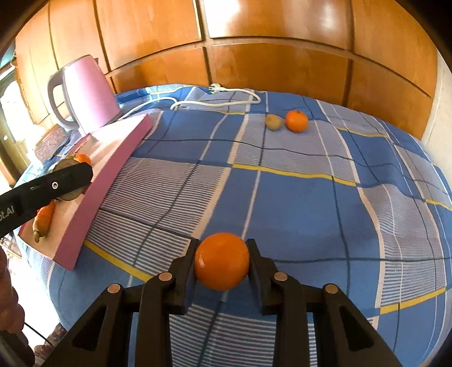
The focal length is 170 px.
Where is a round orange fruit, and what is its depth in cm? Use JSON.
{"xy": [80, 157], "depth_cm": 22.2}
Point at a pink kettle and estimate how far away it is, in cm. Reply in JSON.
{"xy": [91, 103], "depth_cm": 30.4}
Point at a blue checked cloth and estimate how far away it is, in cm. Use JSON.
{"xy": [347, 203], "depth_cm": 15.3}
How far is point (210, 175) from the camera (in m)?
0.202
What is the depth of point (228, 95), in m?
0.346
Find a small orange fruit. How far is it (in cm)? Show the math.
Location: (222, 256)
Opposite edges: (194, 261), (249, 261)
Span in the image = 249 - 194 = 55 px
Actual span ≈ 3.1 cm
Depth = focal length * actual span / span in the image = 170 * 3.1 / 55 = 9.6 cm
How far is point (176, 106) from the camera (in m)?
0.319
